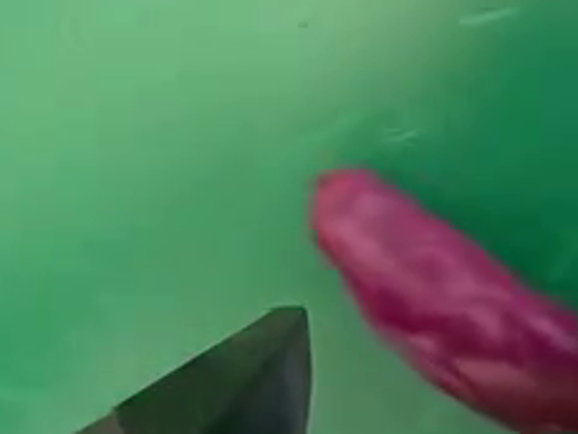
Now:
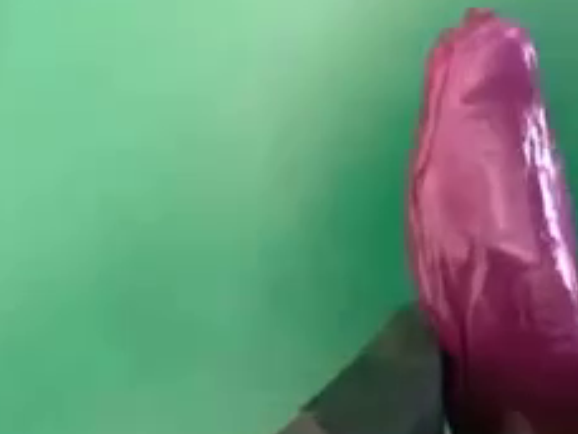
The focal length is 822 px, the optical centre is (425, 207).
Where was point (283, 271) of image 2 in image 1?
[449, 123]
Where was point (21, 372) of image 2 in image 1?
[185, 197]
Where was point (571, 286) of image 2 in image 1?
moved
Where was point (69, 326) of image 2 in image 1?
[235, 157]
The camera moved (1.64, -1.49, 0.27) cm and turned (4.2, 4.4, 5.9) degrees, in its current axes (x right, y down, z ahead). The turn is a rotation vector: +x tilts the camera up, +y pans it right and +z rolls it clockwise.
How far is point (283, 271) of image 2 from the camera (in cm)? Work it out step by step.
Match in image 1: (449, 123)
Lens distortion: small
Without the rotation = (449, 123) rotated by (-4.2, -4.4, -5.9) degrees = (380, 185)
Shift in x = 380 - 283 = 97 px
Pixels from centre = 380 - 425 = -45 px
Depth = (focal length · move right - pixels from centre · move ahead) / shift = (822 · 1.64 - (-45) · 0.27) / 97 = (1348.08 - (-12.15)) / 97 = 1360.23 / 97 = 14.0 cm
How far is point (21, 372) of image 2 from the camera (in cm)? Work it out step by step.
Match in image 1: (185, 197)
Lens distortion: small
Without the rotation = (185, 197) rotated by (-4.2, -4.4, -5.9) degrees = (117, 287)
Shift in x = 117 - 21 = 96 px
Pixels from centre = 117 - 425 = -308 px
Depth = (focal length · move right - pixels from centre · move ahead) / shift = (822 · 1.64 - (-308) · 0.27) / 96 = (1348.08 - (-83.16)) / 96 = 1431.24 / 96 = 14.9 cm
